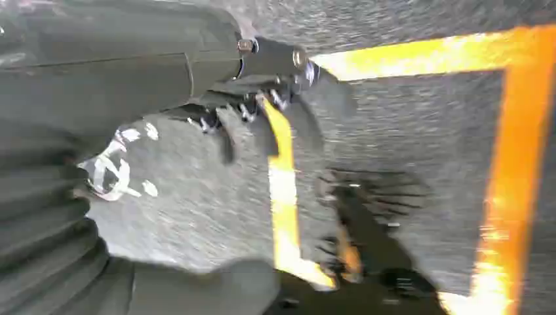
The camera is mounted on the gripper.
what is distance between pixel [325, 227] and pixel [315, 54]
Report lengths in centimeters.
That's roughly 35 cm.
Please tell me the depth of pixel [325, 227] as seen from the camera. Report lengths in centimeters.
About 61 cm from the camera.
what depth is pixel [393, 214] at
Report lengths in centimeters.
53 cm, roughly.
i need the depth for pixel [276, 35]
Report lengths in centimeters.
Looks like 57 cm.
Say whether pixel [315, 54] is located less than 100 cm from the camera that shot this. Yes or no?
Yes.
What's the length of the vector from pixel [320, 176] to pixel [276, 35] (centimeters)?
Roughly 30 cm.
